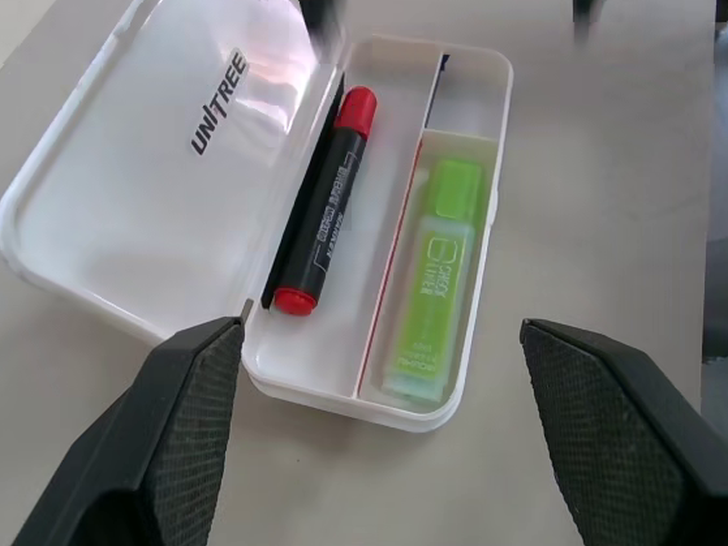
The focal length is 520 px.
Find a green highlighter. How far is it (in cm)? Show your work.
Pixel: (420, 361)
Endpoints: (407, 273), (466, 287)
Span in the image = sqrt((466 - 407)^2 + (287 - 273)^2) = 61 px
Real span: about 2.4 cm
Depth = focal length * real span / span in the image = 520 * 2.4 / 61 = 20.5 cm
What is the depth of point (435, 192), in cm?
23.0
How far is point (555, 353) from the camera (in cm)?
9.1
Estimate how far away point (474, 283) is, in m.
0.209
